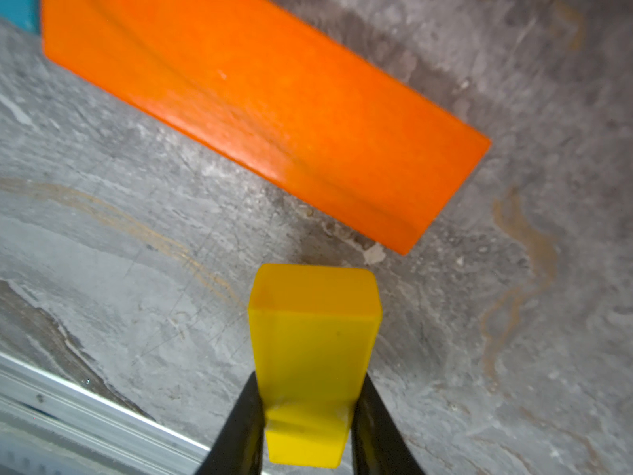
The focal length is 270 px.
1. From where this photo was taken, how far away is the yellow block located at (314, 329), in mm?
63
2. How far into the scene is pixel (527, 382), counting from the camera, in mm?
98
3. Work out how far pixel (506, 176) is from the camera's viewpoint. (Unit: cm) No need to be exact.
7
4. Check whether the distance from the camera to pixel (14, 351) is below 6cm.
no
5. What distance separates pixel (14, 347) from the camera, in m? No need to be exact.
0.12
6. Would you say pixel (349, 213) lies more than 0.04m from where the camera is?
yes
